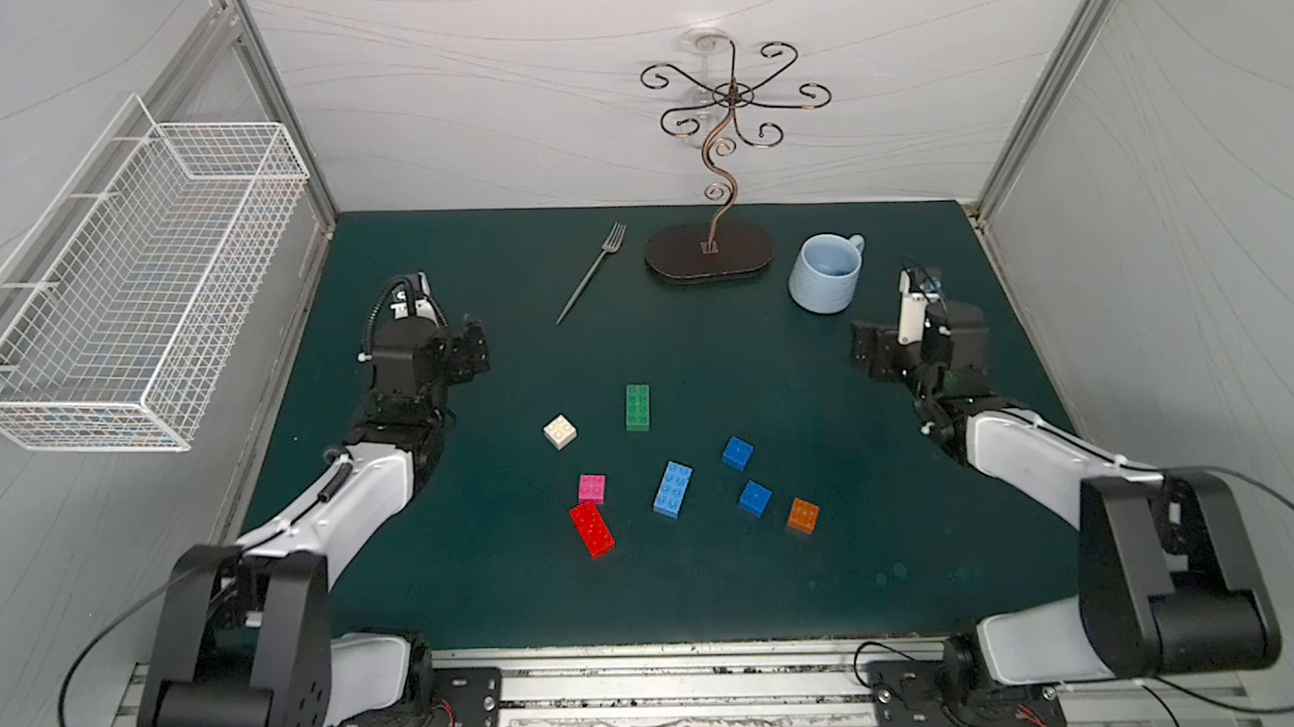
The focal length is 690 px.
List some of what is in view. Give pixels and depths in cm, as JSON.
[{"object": "blue square lego brick", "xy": [738, 452], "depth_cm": 92.7}, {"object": "brown metal mug tree", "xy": [694, 251], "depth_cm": 116.8}, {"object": "white wire basket", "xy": [111, 327], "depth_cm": 68.8}, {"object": "silver metal fork", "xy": [615, 238], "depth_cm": 119.3}, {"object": "green long lego brick", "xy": [637, 396], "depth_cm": 99.2}]
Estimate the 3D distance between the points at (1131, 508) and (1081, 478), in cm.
4.5
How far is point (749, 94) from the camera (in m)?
0.94
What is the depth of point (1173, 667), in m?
0.44
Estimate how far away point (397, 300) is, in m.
0.75
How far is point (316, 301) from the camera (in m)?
1.14
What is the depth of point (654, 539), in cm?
87.4
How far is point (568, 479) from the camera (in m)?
0.92
